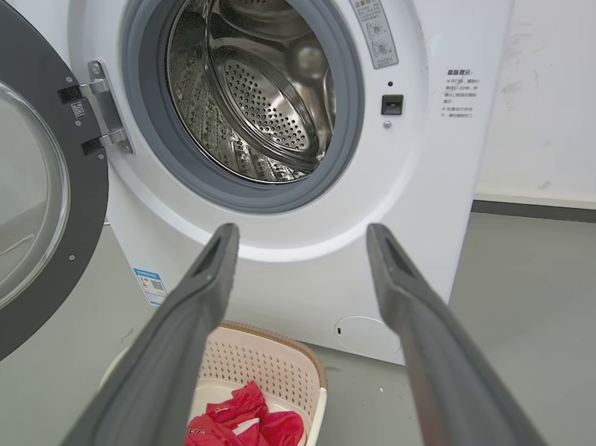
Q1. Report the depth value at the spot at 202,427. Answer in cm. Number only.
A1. 49.6

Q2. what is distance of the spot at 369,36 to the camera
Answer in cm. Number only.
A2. 33.0

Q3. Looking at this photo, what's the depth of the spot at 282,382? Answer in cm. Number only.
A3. 55.7

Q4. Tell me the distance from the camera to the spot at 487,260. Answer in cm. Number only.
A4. 83.0

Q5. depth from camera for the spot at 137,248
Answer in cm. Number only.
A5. 64.4

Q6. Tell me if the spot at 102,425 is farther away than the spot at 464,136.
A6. No

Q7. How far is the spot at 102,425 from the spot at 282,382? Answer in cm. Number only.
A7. 55.4

